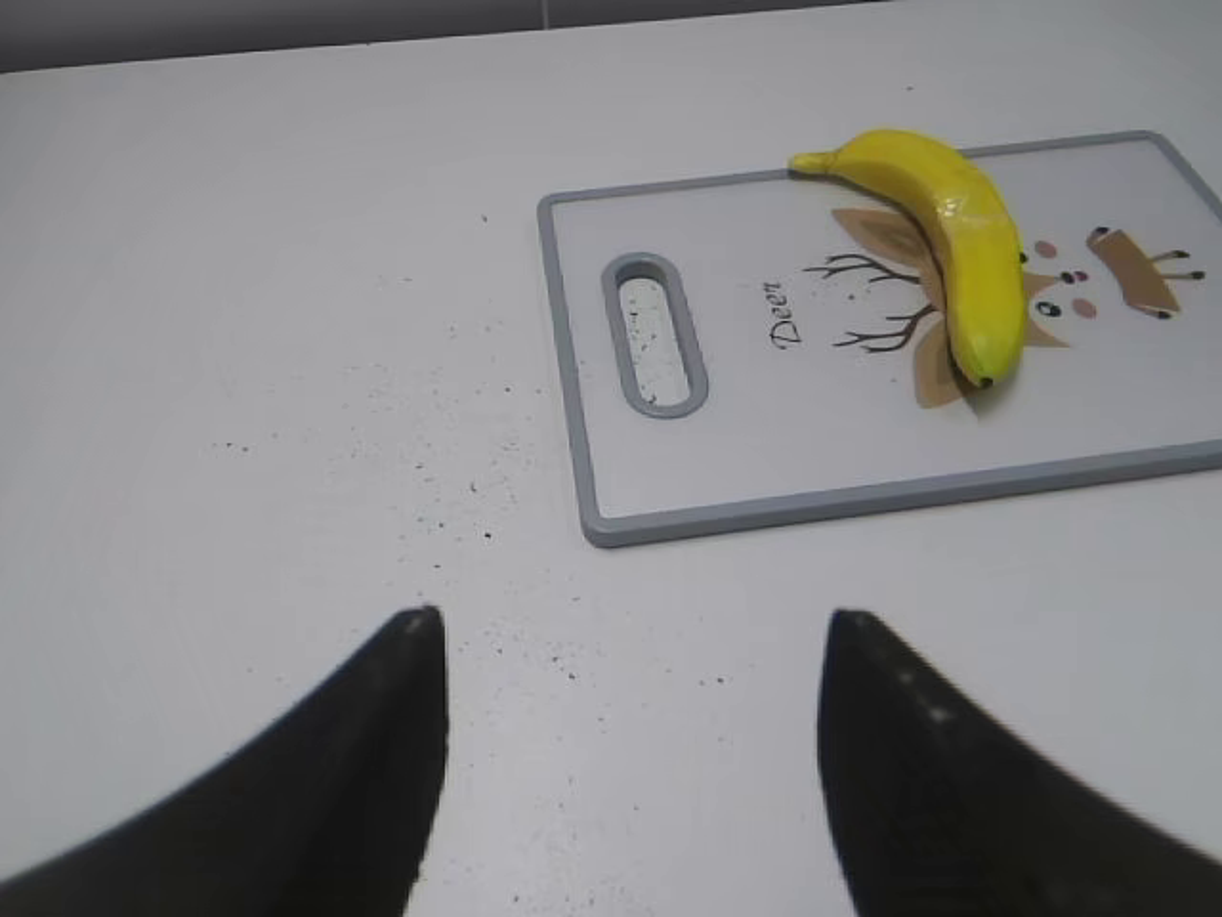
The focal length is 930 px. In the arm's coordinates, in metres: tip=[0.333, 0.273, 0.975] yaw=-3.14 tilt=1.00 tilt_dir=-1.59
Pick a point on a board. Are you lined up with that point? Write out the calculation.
Board: pixel (802, 421)
Spot straight below the gripper: below the image
Gap right in the image ≈ 0.086 m
Gap up in the image ≈ 0.202 m
Image right, in the arm's axes = (cos(yaw), sin(yaw)) = (cos(-3.14), sin(-3.14)) = (-1.000, -0.002)
Image up, in the arm's axes = (-sin(yaw), cos(yaw)) = (0.002, -1.000)
Move = gap right × image right + gap up × image up = 0.086 × (-1.000, -0.002) + 0.202 × (0.002, -1.000) = (-0.086, -0.202) m
Goal = tip + move = (0.333, 0.273) + (-0.086, -0.202) = (0.247, 0.071) m
Distance to move = √((-0.086)² + (-0.202)²) = 0.220 m
Lined up (within 0.02 m)? 0.220 ≥ 0.02, so no
